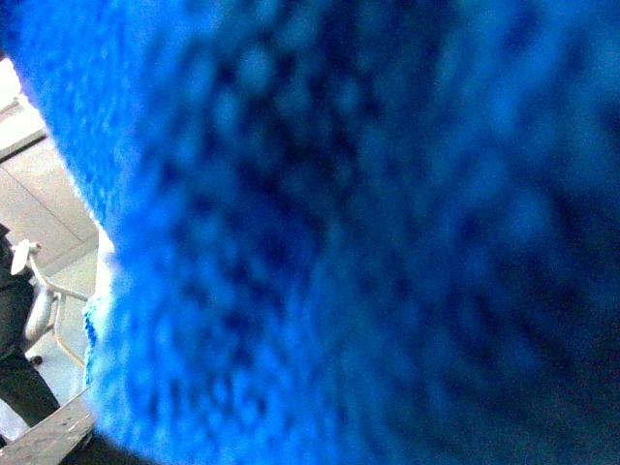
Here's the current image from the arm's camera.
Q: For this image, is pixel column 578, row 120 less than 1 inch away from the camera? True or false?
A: False.
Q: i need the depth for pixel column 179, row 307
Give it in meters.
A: The camera sees pixel column 179, row 307 at a depth of 0.066 meters.
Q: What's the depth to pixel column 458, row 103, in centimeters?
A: Pixel column 458, row 103 lies at roughly 5.4 centimeters from the camera.
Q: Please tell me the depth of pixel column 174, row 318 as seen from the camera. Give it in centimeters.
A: Measured from the camera, pixel column 174, row 318 is 6.6 centimeters away.
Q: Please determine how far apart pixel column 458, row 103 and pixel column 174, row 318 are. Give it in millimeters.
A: Straight-line distance, pixel column 458, row 103 to pixel column 174, row 318: 56 millimeters.
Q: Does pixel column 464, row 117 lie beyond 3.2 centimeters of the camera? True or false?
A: True.
